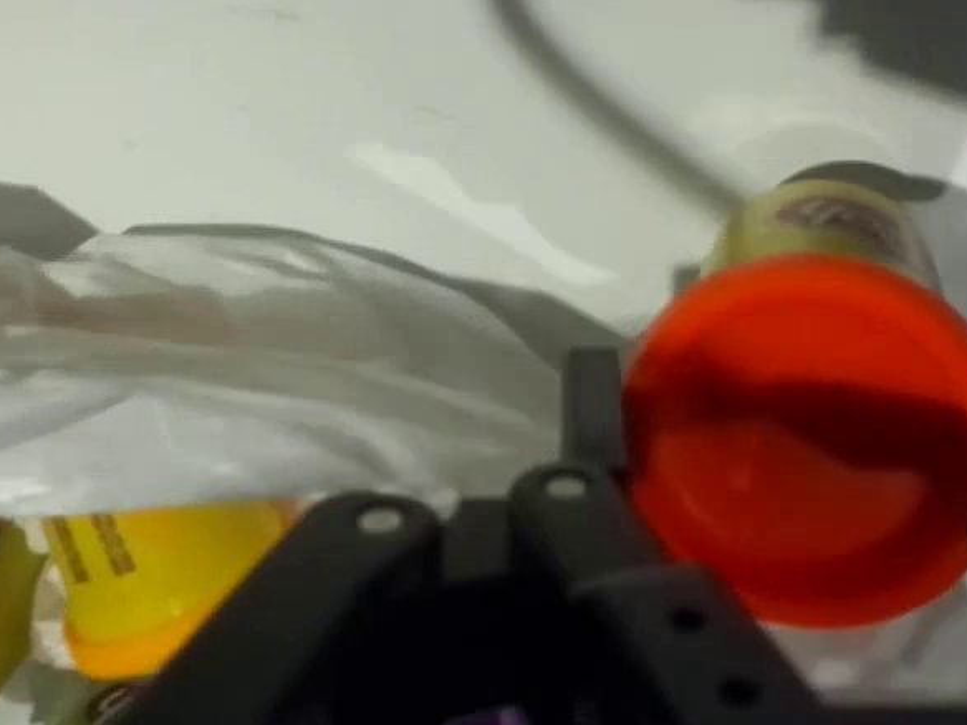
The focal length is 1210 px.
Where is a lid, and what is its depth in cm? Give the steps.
Pixel: (813, 396)
Endpoints: (816, 254), (816, 626)
Apparent span = 626 - 254 = 372 px
Actual span ~ 4.7 cm
Depth = focal length * actual span / apparent span = 1210 * 4.7 / 372 = 15.3 cm
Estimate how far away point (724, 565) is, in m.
0.155
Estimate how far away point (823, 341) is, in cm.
14.8
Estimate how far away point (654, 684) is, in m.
0.088
